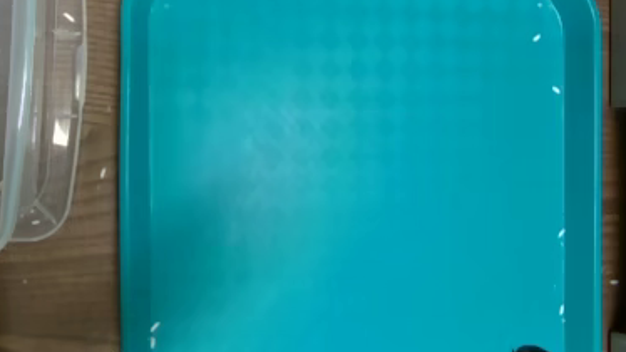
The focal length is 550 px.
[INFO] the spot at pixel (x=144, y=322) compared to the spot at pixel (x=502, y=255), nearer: The spot at pixel (x=144, y=322).
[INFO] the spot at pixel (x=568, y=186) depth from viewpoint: 383 millimeters.
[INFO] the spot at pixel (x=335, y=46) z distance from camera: 339 millimeters.
